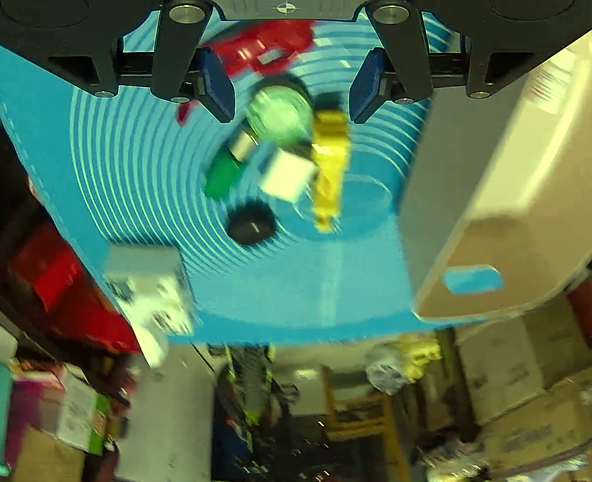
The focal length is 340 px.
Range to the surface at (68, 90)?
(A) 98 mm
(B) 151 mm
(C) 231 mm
(C)
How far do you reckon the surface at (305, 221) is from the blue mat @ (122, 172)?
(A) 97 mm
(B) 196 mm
(B)
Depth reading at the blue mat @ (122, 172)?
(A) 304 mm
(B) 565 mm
(A)
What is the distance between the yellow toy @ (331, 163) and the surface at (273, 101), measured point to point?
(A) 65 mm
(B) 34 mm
(A)
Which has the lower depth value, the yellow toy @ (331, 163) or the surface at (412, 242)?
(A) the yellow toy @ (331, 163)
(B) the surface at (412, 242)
(A)
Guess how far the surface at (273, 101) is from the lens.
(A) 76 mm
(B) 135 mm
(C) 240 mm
(C)
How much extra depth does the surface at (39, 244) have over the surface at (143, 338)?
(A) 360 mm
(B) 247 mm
(A)
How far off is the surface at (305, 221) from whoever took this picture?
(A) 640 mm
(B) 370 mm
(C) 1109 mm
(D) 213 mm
(B)
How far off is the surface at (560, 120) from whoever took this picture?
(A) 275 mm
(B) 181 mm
(A)
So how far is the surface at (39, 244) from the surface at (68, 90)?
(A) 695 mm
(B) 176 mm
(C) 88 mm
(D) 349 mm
(A)
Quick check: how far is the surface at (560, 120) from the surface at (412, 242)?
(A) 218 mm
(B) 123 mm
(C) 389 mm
(A)
